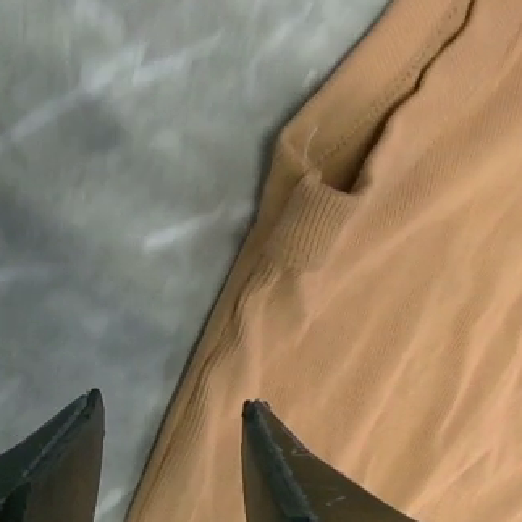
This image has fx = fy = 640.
- In 3D, how far are the fingertips from the cloth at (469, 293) (mm)? No need to be exact.
- 166 millimetres.
